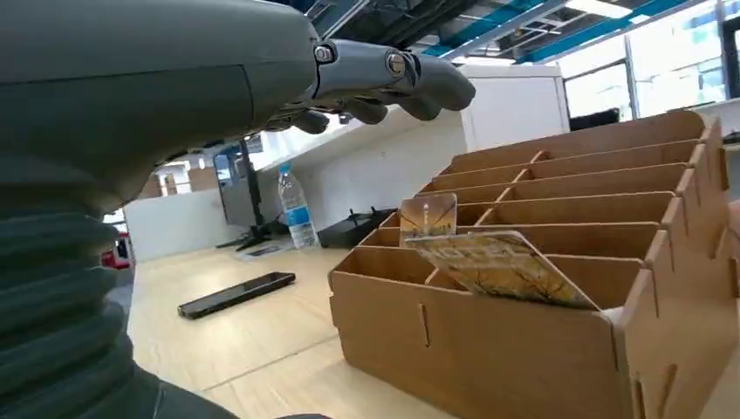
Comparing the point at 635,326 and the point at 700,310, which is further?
the point at 700,310

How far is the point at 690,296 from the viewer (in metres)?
0.169

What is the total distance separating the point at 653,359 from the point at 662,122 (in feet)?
0.510

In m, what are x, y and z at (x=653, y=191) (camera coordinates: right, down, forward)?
(0.149, -0.011, 0.198)

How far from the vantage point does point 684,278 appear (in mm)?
165

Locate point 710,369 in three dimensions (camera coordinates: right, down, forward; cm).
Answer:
(16.7, 7.9, 18.4)

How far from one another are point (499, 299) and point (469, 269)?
0.080 feet

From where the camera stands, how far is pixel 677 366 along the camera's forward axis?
0.516 ft

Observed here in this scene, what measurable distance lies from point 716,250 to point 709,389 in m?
0.070

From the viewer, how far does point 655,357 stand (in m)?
0.143

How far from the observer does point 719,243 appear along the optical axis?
197 mm

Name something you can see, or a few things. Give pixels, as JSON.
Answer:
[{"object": "phone", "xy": [236, 293]}]

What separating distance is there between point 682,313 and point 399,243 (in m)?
0.186

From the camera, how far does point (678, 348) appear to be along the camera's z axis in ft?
0.517

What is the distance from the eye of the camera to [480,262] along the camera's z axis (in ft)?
0.487

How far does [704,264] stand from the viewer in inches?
7.21
